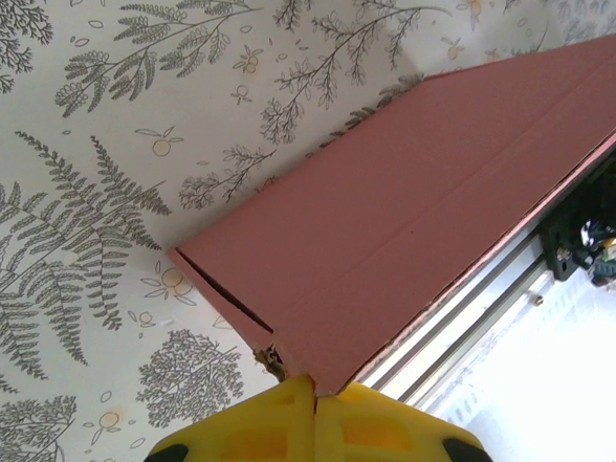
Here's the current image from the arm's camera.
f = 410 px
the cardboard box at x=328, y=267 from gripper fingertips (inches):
2
